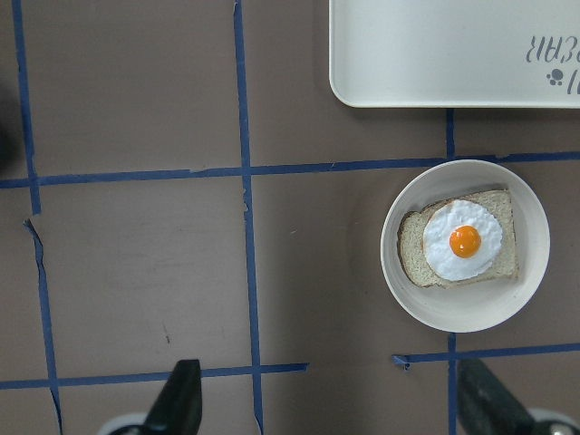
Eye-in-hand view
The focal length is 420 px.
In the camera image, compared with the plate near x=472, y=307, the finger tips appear lower.
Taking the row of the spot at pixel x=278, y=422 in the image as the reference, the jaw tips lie above it.
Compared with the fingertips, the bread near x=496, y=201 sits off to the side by 0.219 meters to the right.
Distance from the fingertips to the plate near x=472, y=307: 0.401 meters.
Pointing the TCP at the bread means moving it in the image up.
